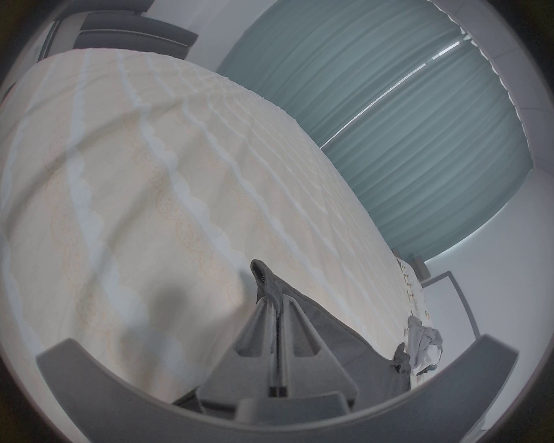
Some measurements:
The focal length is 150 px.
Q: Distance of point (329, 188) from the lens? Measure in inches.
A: Looks like 19 inches.
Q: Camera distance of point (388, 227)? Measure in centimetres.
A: Around 137 centimetres.
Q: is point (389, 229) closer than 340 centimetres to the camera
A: Yes.
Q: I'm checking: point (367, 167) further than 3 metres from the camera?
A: No.
